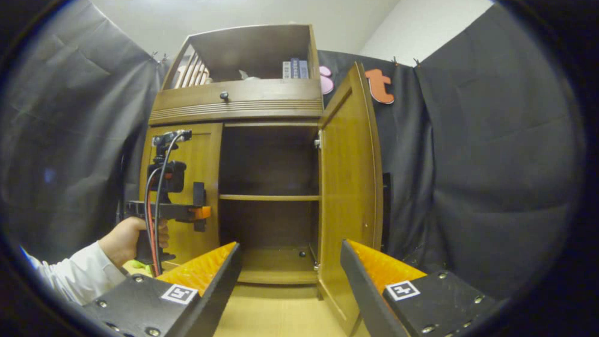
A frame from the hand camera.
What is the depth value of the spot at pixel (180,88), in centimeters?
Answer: 50.3 cm or so.
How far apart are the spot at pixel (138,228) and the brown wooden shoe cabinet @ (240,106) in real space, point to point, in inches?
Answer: Around 17.7 in.
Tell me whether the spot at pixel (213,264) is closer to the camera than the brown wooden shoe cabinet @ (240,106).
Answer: Yep
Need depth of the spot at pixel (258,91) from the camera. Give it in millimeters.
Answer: Close to 536 mm.
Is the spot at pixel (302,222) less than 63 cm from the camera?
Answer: Nope
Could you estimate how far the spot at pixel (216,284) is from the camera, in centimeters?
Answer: Approximately 8.2 cm.
